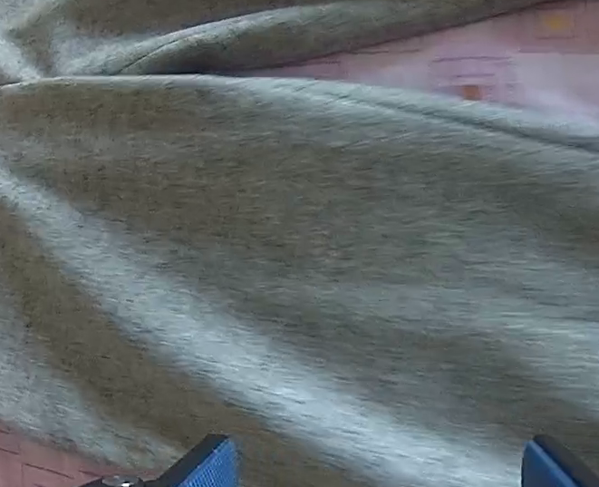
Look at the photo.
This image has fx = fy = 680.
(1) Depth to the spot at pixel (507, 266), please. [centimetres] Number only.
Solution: 25.7
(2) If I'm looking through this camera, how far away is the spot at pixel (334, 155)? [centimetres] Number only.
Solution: 28.7
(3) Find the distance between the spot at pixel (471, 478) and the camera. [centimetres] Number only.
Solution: 23.7
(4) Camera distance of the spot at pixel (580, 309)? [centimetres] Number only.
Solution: 24.2
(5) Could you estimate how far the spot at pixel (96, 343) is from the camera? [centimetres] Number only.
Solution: 30.7
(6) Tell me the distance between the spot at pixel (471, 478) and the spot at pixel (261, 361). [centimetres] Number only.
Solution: 9.9
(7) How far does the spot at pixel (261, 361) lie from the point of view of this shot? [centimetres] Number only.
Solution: 28.1
